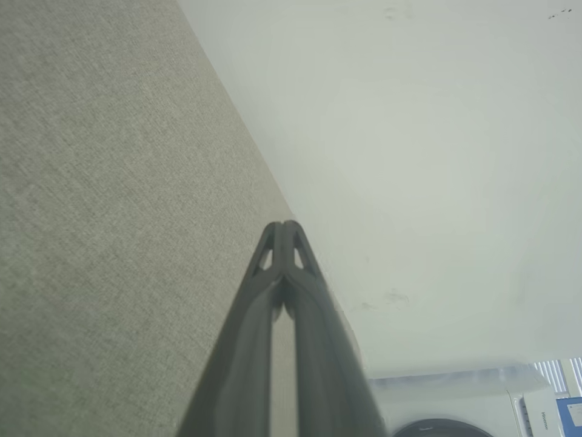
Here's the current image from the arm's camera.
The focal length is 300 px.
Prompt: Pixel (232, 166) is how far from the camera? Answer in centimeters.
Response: 32.6

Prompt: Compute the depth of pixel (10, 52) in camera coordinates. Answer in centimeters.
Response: 14.3

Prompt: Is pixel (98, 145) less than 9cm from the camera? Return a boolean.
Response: false

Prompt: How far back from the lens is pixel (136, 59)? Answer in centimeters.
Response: 22.9

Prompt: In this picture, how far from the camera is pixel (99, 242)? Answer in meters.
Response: 0.164

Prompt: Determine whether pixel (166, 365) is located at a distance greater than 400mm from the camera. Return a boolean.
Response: false

